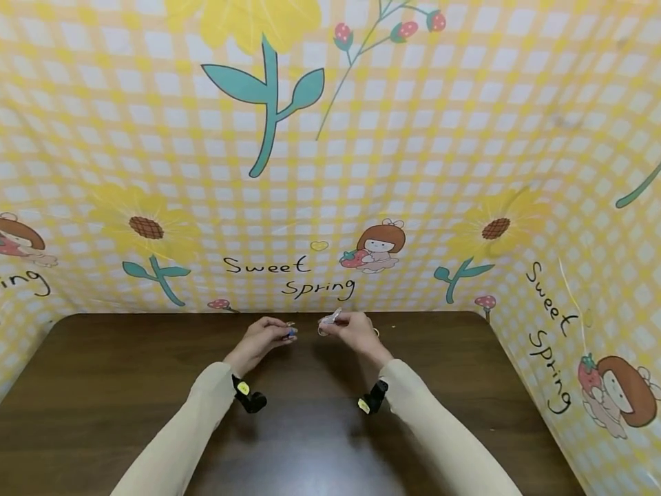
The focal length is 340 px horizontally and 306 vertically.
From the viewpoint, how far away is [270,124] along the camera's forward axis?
412mm

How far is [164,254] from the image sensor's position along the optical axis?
2.010ft

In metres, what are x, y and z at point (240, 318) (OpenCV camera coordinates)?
(-0.224, 0.196, 0.835)

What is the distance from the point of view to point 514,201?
0.604 metres

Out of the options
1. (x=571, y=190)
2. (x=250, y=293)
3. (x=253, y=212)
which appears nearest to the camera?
(x=253, y=212)

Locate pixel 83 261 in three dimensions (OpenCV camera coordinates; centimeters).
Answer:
(-45.5, 2.7, 60.7)

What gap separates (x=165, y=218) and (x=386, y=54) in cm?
40.7

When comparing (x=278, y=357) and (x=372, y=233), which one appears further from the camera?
(x=278, y=357)

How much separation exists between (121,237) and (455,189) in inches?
22.85

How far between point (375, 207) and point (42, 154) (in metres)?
0.496

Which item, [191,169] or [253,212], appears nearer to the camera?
[191,169]

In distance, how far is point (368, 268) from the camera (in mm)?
692

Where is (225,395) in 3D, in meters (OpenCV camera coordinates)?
(-0.151, 0.236, 0.482)

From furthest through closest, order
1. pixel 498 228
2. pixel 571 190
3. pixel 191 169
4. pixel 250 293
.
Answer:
pixel 250 293, pixel 498 228, pixel 571 190, pixel 191 169

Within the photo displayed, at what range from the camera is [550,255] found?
0.629 m

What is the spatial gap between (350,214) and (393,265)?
190 millimetres

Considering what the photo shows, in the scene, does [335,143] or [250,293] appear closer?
[335,143]

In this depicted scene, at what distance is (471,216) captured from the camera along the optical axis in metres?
0.602

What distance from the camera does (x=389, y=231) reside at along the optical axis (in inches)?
24.15

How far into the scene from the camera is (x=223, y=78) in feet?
1.196

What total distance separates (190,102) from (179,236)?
26.7 cm

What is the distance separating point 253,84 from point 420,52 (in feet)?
0.645

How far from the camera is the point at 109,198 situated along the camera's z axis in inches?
20.20
